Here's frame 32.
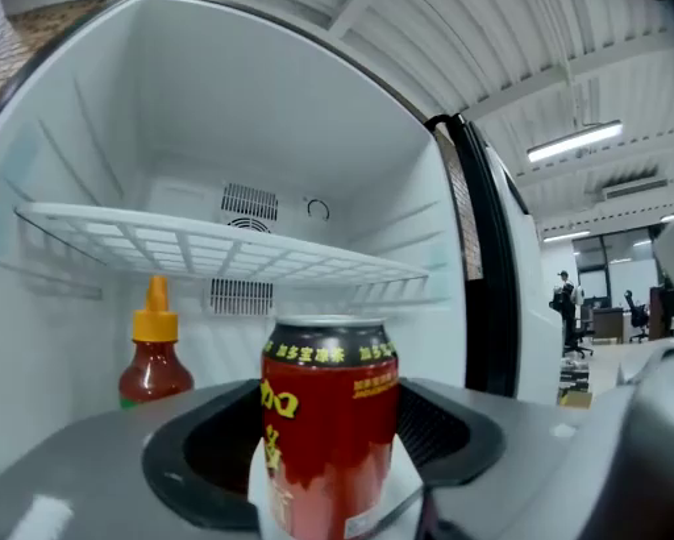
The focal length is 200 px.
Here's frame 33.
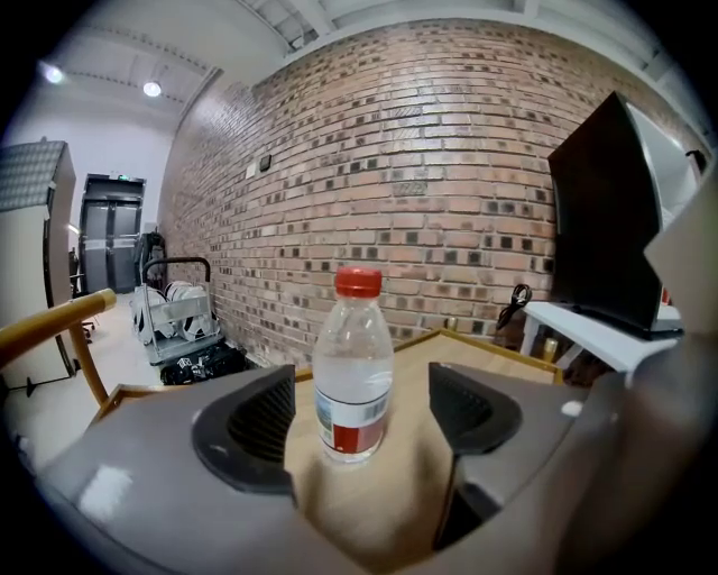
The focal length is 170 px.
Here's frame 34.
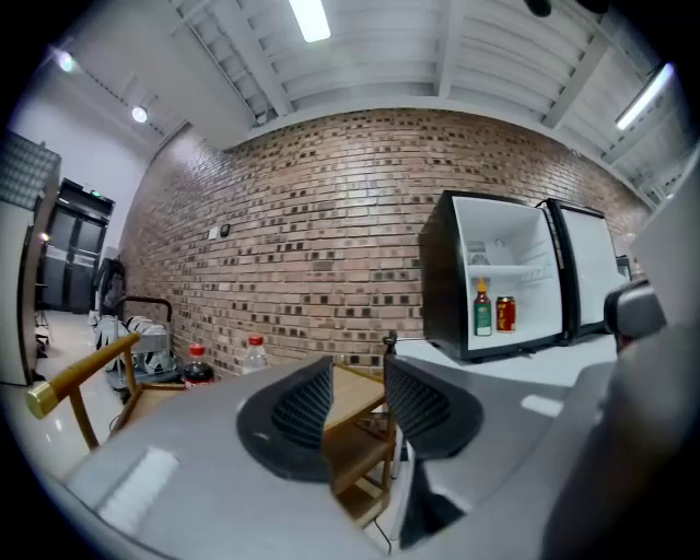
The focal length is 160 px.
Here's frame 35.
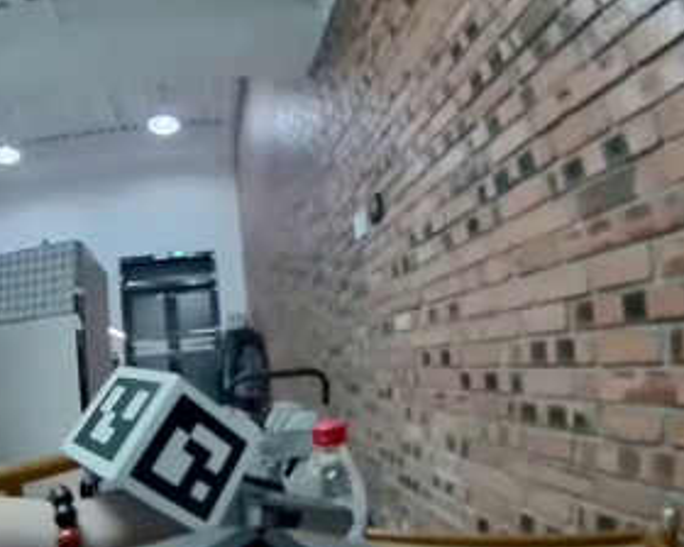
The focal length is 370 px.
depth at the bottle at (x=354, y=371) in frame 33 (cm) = 10.1
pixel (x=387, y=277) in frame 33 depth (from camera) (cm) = 63.5
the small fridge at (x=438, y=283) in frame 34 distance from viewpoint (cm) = 52.6
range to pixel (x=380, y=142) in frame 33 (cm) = 57.0
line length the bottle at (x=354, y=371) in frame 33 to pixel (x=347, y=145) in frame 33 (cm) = 84.2
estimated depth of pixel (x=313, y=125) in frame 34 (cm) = 109.1
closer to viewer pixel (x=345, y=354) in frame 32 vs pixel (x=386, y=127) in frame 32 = pixel (x=345, y=354) in frame 32
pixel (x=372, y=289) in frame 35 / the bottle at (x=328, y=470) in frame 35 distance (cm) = 117.8
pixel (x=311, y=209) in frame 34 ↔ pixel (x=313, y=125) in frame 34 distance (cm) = 88.6
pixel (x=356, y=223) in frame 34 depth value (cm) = 88.0
